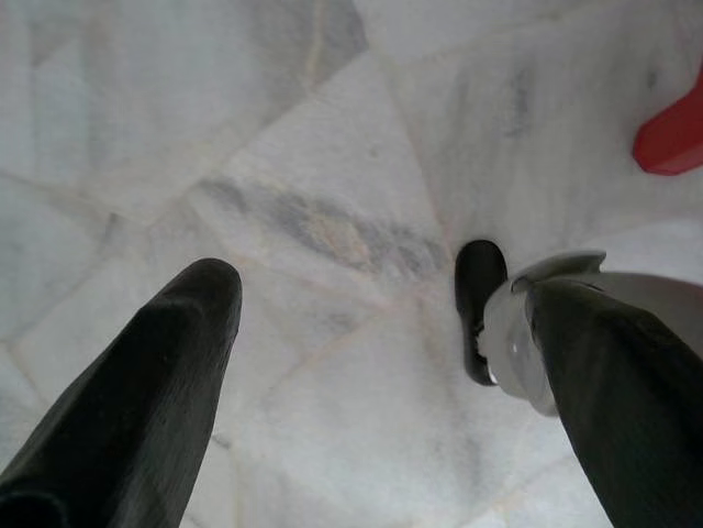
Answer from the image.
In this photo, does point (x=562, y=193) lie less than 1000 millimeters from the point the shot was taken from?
yes
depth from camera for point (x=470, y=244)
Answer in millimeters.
Close to 608 millimeters.
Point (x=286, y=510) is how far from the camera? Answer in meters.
Its depth is about 0.647 meters.
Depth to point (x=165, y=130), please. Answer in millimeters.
679 millimeters, roughly.
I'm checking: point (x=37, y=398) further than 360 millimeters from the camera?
yes
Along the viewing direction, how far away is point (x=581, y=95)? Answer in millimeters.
Approximately 598 millimeters.
